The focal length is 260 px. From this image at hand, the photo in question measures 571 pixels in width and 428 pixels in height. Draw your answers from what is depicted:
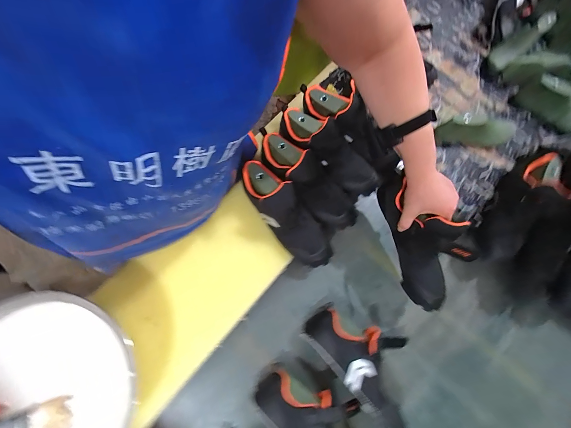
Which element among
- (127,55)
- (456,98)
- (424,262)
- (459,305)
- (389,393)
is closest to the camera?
(127,55)

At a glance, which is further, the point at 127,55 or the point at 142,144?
the point at 142,144

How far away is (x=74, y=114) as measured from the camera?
160 millimetres

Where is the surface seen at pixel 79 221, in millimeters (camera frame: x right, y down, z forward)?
(-200, 7, 248)

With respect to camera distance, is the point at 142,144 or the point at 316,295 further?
the point at 316,295

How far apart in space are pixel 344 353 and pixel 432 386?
239 millimetres

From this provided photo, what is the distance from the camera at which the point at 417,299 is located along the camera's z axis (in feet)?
1.673

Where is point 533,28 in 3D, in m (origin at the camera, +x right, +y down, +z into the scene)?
(0.670, -0.501, 0.690)

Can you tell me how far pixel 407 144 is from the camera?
1.401ft

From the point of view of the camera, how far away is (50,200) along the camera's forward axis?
206mm

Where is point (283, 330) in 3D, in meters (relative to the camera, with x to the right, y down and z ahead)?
(-0.004, 0.271, 0.595)

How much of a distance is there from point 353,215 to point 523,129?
20.75 inches

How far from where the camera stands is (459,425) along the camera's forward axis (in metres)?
0.559

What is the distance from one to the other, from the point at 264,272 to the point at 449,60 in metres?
0.767

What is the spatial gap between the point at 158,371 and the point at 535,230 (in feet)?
2.815

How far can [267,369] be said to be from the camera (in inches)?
22.41

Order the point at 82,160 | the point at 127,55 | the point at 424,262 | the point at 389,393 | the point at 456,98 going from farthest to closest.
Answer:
the point at 456,98 → the point at 389,393 → the point at 424,262 → the point at 82,160 → the point at 127,55

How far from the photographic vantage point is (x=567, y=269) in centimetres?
54.7

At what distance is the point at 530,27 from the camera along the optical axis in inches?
27.46

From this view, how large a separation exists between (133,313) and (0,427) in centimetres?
33.4

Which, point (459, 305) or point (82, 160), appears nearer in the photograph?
point (82, 160)

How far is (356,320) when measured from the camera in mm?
592

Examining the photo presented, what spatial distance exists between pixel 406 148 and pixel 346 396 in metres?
0.527
